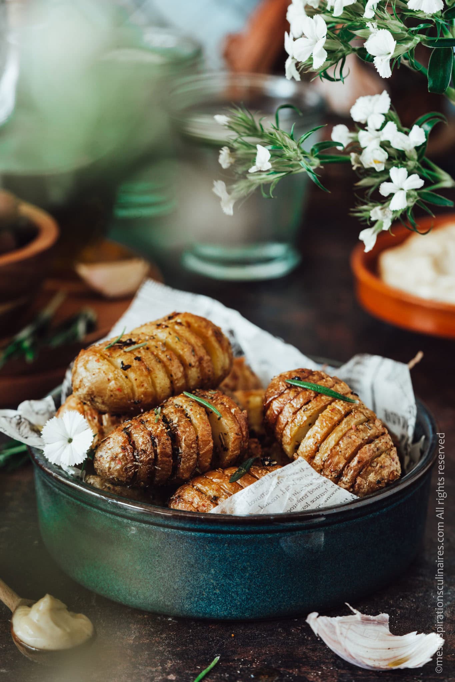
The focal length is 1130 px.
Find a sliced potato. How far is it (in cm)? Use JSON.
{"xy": [181, 441], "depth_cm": 45.5}
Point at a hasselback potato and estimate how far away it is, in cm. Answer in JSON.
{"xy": [151, 364], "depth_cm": 47.7}
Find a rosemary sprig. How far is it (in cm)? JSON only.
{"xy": [320, 389], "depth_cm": 47.7}
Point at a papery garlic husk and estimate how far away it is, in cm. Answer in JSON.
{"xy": [373, 640], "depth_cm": 45.0}
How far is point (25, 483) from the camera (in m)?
0.565
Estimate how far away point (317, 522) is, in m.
0.439
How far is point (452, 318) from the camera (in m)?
0.690
